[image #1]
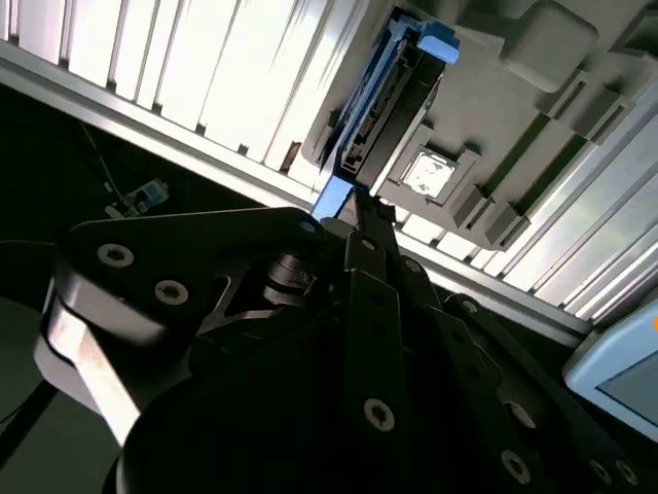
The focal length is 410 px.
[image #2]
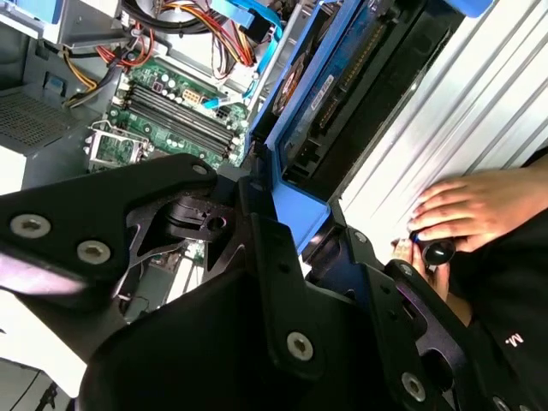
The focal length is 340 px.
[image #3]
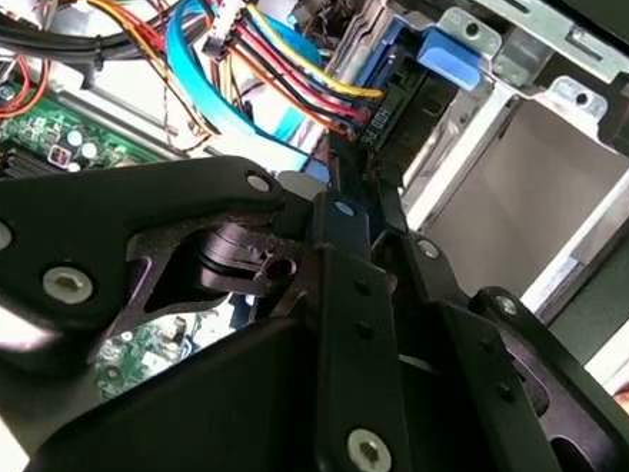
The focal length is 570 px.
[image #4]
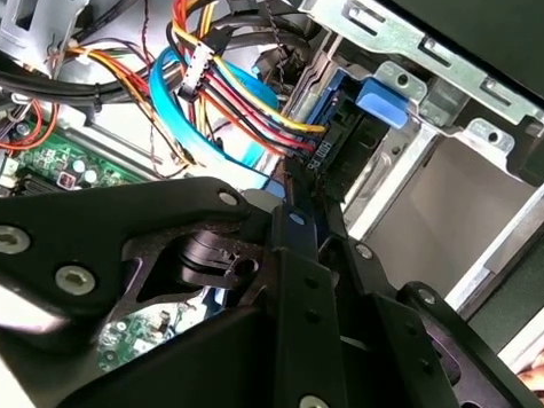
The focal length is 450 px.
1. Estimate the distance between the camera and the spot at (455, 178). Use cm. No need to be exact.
25
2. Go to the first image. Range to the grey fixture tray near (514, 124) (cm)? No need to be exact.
32
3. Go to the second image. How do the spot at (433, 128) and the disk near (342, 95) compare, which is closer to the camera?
disk near (342, 95)
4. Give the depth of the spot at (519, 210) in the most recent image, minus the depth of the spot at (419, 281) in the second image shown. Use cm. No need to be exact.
4
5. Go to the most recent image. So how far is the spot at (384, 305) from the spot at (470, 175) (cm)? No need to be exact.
16
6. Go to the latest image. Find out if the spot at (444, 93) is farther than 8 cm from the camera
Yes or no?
Yes.
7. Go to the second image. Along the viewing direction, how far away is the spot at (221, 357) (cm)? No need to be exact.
6
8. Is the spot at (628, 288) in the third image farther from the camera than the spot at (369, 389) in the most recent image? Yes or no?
Yes.
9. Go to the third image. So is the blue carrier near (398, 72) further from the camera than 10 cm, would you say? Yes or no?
Yes.
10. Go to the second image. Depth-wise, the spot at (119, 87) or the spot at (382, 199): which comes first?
spot at (119, 87)
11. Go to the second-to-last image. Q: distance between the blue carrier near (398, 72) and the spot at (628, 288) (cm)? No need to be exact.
9
